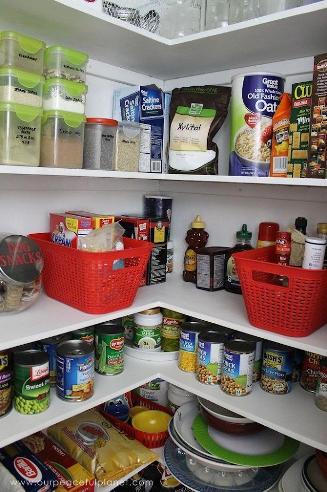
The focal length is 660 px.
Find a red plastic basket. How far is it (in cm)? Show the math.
Location: (92, 274)
Opposite edges: (43, 271), (140, 277)
Apparent size = √((140 - 43)² + (277 - 271)²) = 97 px
Physical size ≈ 22.4 cm
Distance from the camera = focal length × physical size / apparent size = 660 × 22.4 / 97 = 152.4 cm
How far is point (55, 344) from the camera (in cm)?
153.1
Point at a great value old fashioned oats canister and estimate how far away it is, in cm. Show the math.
Location: (253, 121)
Opposite edges: (246, 175), (260, 73)
Apparent size = √((260 - 246)² + (175 - 73)²) = 103 px
Physical size ≈ 23.8 cm
Distance from the camera = focal length × physical size / apparent size = 660 × 23.8 / 103 = 152.5 cm
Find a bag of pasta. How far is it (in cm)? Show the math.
Location: (100, 446)
Opposite edges: (52, 425), (150, 462)
Apparent size = √((150 - 52)² + (462 - 425)²) = 105 px
Physical size ≈ 26.0 cm
Distance from the camera = focal length × physical size / apparent size = 660 × 26.0 / 105 = 163.4 cm
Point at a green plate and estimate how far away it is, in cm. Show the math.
Location: (242, 458)
Opposite edges: (194, 436), (291, 457)
Apparent size = √((291 - 194)² + (457 - 436)²) = 99 px
Physical size ≈ 23.6 cm
Distance from the camera = focal length × physical size / apparent size = 660 × 23.6 / 99 = 157.3 cm
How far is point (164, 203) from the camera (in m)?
1.899
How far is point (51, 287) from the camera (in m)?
1.591
